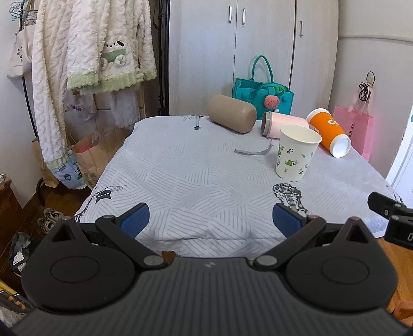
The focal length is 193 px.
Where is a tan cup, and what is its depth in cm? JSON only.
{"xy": [231, 117], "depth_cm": 43.9}
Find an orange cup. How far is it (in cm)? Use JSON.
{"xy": [329, 132], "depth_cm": 39.4}
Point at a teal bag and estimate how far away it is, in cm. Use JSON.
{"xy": [262, 97], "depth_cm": 83.7}
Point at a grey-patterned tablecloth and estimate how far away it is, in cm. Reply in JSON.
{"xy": [194, 176], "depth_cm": 30.3}
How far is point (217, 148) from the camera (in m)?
0.387
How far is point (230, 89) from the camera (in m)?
1.006
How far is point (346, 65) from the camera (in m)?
0.876
